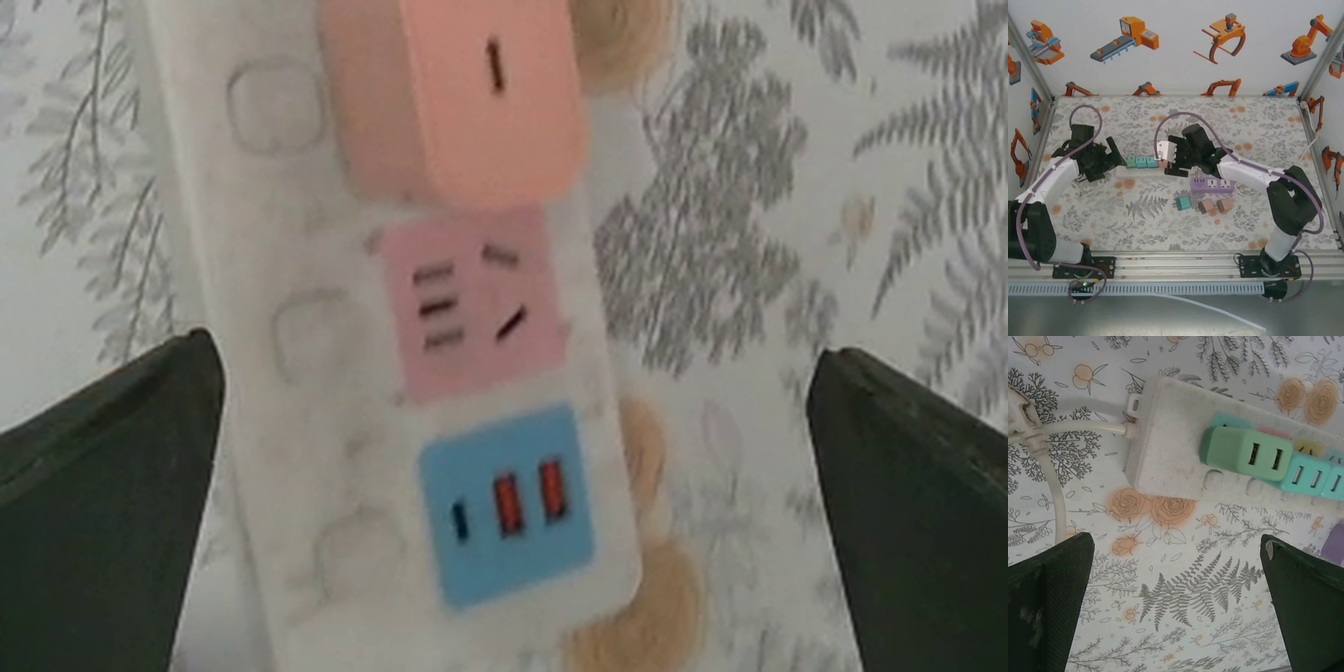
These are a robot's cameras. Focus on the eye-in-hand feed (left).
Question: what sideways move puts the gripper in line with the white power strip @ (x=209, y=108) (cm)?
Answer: Roughly 5.3 centimeters to the left.

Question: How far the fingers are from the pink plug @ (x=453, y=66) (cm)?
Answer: Around 4.9 centimeters, I'd say.

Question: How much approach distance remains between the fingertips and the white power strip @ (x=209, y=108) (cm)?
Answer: Close to 6.2 centimeters.

